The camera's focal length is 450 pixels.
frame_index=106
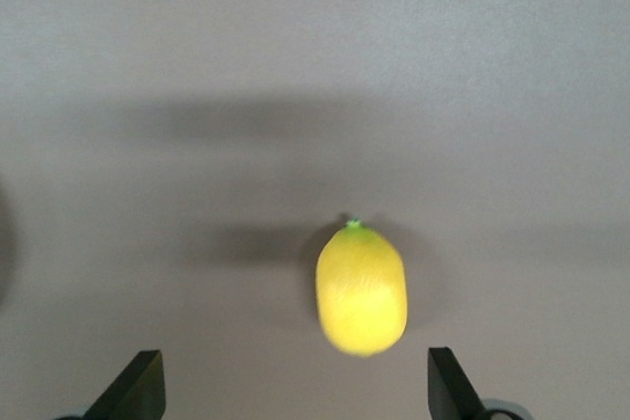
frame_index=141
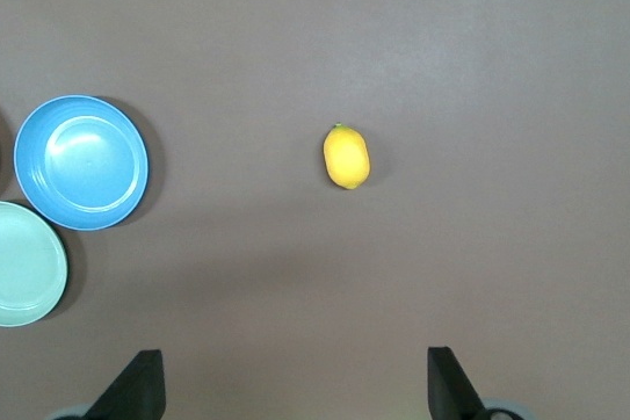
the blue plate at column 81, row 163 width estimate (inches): 7.6
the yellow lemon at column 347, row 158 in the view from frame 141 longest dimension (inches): 3.6
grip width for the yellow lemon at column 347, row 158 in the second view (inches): 2.3
